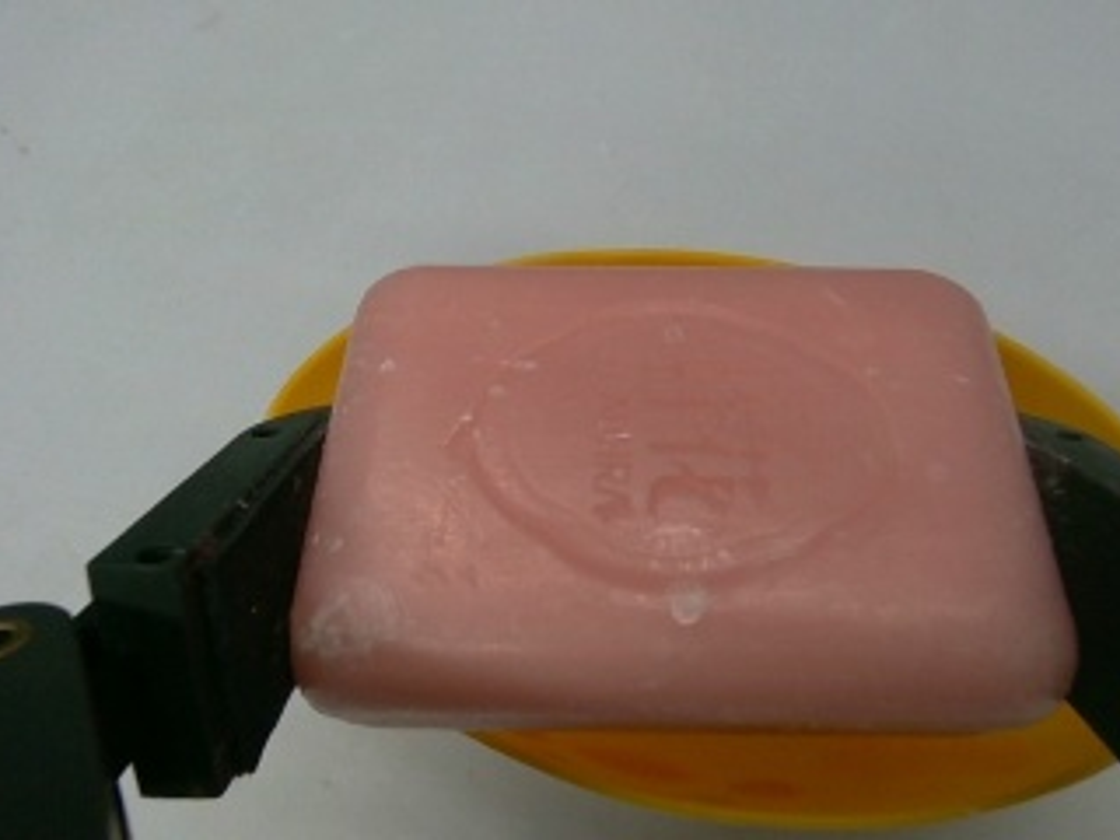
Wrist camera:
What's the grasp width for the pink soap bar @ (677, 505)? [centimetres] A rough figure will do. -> 5 centimetres
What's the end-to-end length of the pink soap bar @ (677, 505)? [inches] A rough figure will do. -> 3 inches
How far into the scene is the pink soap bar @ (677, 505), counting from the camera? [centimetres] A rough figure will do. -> 7 centimetres
